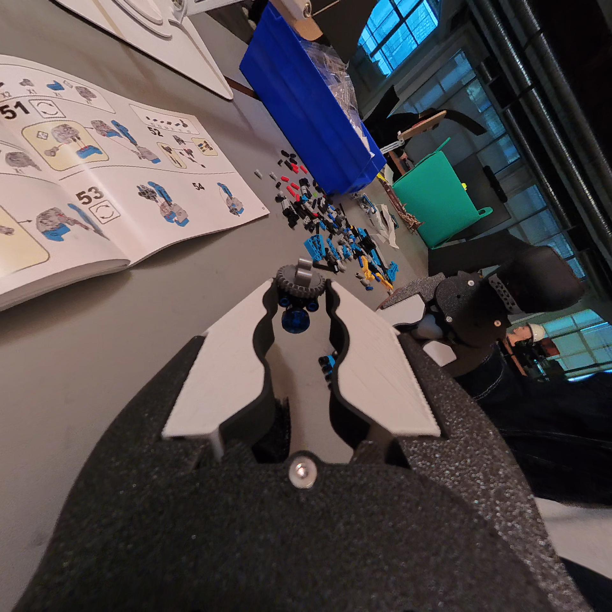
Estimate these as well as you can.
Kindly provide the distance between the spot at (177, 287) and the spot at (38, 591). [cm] roughly 15.0 centimetres
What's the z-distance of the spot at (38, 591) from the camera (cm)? The spot at (38, 591) sits about 4.1 centimetres away.
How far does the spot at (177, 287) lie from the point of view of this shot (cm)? Roughly 17.2 centimetres from the viewpoint.
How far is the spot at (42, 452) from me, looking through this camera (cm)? About 9.8 centimetres from the camera.
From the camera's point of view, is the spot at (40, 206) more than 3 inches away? Yes
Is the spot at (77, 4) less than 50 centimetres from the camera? Yes
